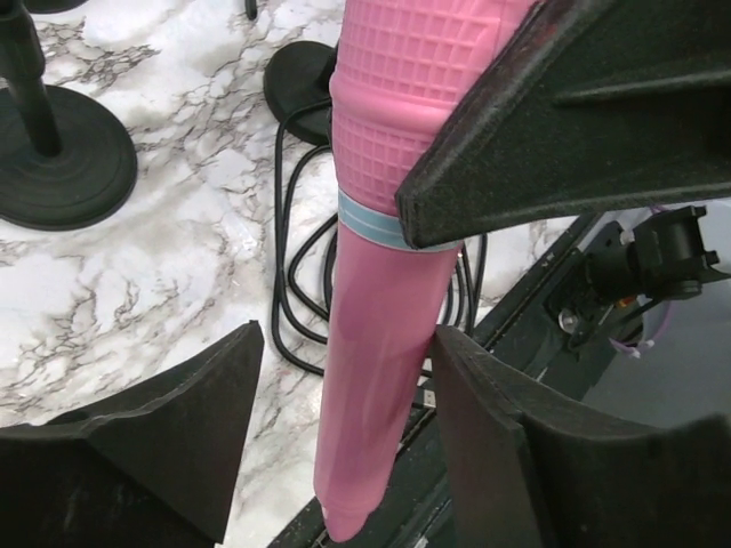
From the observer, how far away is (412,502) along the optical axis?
1.264 feet

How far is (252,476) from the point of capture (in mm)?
334

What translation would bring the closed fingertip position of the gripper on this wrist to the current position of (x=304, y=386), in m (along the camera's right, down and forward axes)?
(-0.046, 0.069, 0.219)

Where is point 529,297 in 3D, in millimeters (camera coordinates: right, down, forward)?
(183, 20, 507)

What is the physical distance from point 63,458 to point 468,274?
1.436ft

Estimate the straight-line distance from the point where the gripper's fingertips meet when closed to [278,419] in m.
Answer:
0.23

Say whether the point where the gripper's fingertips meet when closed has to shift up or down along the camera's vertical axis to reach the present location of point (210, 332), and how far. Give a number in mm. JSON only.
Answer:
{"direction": "down", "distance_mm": 23}

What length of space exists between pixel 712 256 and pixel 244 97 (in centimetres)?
45.5

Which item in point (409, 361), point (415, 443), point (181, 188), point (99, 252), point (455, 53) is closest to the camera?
point (455, 53)

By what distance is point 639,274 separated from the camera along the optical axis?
1.579 ft

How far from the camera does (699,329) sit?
2.078 ft

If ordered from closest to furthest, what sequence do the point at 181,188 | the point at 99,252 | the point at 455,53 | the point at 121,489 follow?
the point at 121,489 → the point at 455,53 → the point at 99,252 → the point at 181,188

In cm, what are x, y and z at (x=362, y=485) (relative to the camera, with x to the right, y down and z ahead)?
(-0.2, 8.0, 17.3)

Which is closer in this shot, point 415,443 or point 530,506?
point 530,506

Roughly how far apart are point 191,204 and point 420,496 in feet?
1.03

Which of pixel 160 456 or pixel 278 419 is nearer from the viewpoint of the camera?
pixel 160 456

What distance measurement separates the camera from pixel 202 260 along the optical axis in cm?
35.6

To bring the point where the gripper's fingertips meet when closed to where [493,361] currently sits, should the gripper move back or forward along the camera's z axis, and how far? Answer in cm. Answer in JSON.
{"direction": "back", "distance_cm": 4.2}

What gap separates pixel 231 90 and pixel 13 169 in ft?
0.60

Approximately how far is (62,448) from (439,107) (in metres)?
0.08

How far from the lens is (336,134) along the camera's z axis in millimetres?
102

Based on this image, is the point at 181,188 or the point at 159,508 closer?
the point at 159,508

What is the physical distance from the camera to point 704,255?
0.41 metres

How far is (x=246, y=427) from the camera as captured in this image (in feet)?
0.40

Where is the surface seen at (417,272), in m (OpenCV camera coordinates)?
(0.012, -0.002, 0.115)

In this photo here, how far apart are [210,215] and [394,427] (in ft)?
0.90

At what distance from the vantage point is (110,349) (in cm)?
31.3
